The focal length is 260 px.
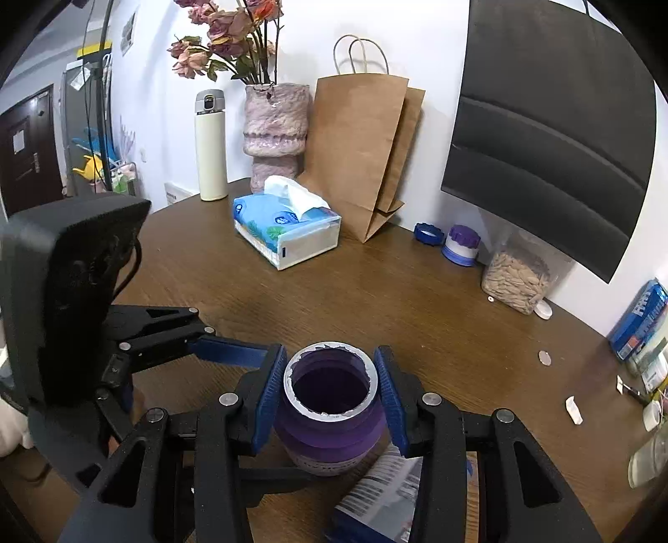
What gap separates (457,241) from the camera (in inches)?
14.68

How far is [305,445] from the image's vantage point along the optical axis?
9.7cm

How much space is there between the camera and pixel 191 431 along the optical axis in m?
0.06

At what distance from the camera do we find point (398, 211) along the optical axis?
1.482 ft

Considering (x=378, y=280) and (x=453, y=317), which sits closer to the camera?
(x=453, y=317)

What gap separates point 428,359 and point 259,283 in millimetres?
208

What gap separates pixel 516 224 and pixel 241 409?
312 mm

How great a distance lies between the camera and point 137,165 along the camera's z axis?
1.21m

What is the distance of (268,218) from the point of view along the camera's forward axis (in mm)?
318

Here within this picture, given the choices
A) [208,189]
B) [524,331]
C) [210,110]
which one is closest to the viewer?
[524,331]

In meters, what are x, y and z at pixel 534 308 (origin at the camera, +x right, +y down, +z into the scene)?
(0.299, 0.038, 0.292)

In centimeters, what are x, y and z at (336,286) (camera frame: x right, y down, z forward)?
(0.7, 0.5, 31.0)

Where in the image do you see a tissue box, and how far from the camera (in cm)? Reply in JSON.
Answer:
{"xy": [288, 226], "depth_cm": 30.8}

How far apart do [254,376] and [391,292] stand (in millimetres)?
248

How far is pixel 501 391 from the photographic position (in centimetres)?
20.6

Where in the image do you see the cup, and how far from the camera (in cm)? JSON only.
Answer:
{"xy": [330, 422], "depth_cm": 8.6}

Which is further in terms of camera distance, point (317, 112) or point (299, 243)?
point (317, 112)

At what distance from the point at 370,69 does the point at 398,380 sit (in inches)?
18.48

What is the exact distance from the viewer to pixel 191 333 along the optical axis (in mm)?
124
